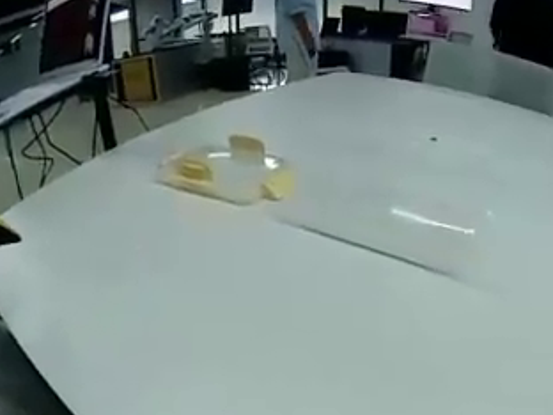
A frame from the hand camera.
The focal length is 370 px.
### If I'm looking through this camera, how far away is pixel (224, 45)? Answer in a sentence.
The camera is 202.6 in from pixel (224, 45).

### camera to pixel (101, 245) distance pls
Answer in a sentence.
The camera is 14.2 in from pixel (101, 245).

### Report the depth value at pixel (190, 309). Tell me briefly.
Roughly 10.5 in.

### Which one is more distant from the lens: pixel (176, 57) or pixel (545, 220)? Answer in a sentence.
Pixel (176, 57) lies farther out.

